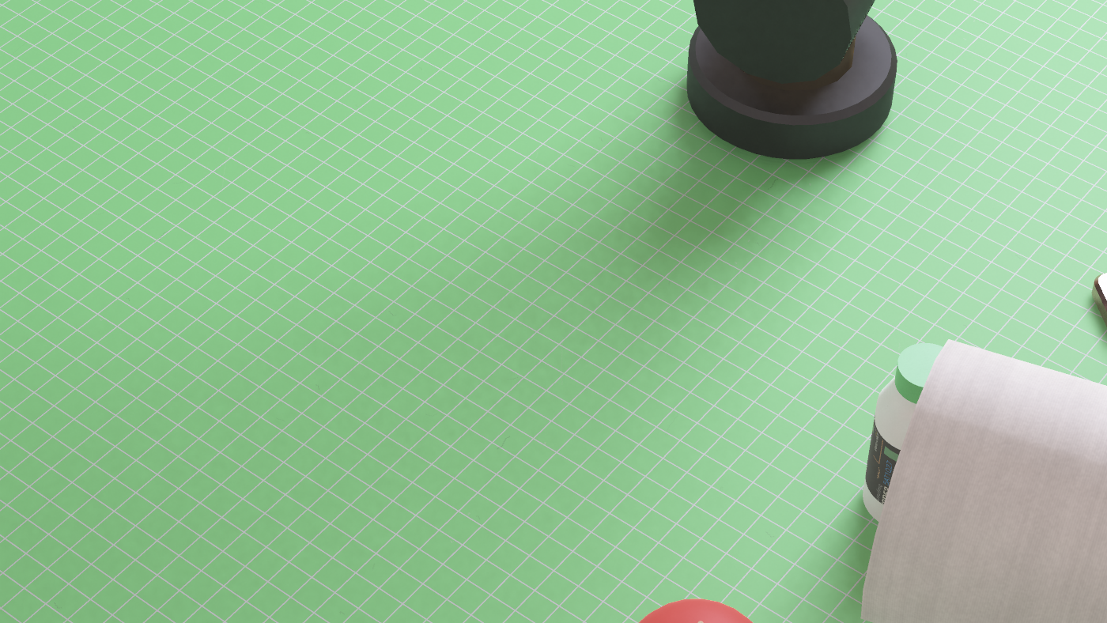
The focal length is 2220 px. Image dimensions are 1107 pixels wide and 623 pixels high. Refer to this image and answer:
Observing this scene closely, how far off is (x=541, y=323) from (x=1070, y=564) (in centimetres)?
81.0

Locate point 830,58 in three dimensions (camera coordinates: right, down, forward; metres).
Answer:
(0.160, -0.146, 1.280)

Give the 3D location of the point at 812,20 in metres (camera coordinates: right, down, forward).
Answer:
(0.148, -0.166, 1.267)

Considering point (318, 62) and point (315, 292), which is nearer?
point (315, 292)

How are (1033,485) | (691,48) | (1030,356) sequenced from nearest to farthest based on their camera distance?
(1033,485)
(1030,356)
(691,48)

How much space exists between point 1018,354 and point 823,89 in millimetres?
210

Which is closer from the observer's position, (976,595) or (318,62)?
(976,595)

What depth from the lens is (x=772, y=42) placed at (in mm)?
1290

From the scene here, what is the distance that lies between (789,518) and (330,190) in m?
0.356

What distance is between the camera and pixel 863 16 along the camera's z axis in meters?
1.276

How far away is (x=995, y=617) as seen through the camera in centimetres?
45.7

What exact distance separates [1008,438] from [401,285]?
0.834m

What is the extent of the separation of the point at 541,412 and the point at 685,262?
141 millimetres

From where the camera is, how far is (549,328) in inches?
49.02

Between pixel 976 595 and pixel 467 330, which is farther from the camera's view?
pixel 467 330

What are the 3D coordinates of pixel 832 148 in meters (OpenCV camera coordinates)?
(0.167, -0.098, 1.335)

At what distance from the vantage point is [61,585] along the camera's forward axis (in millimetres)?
1122

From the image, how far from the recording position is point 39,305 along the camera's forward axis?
1.258 metres

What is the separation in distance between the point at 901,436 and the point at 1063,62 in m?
0.407

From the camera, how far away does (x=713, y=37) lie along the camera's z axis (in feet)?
4.286

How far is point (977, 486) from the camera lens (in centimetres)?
45.2

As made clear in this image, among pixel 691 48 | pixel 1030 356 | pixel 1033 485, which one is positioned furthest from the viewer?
pixel 691 48

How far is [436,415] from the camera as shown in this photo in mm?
1201
